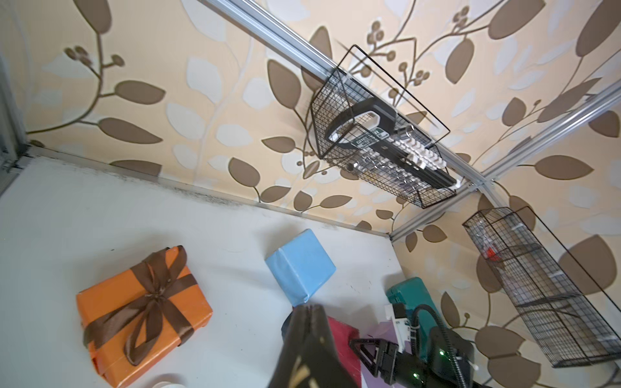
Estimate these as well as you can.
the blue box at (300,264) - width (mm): 145
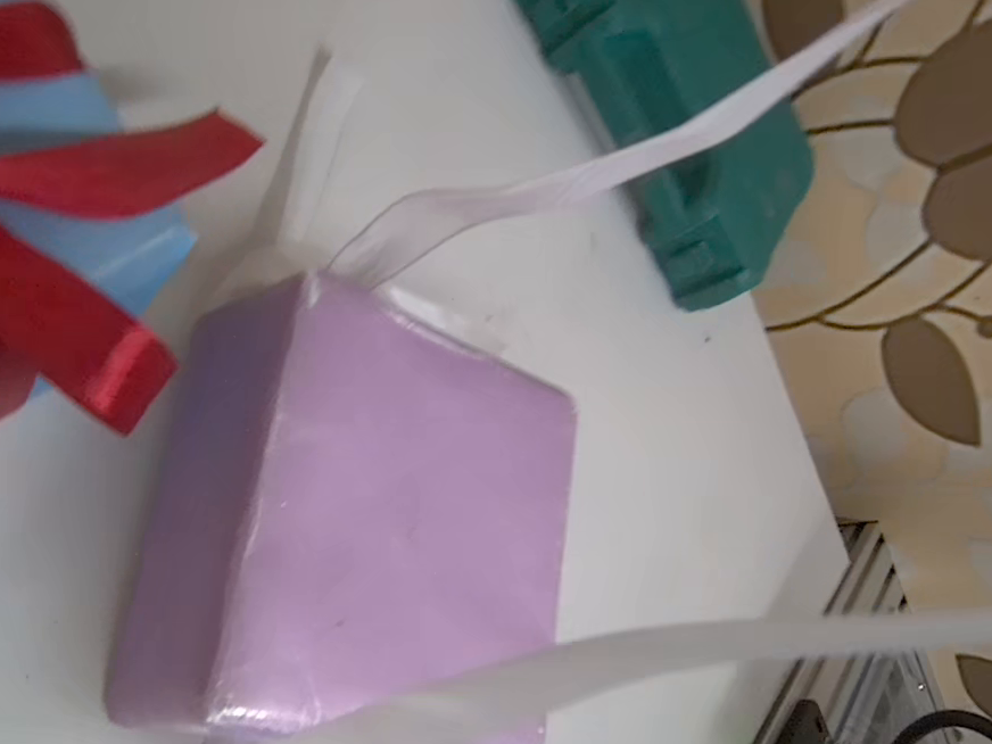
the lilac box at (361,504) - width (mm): 146
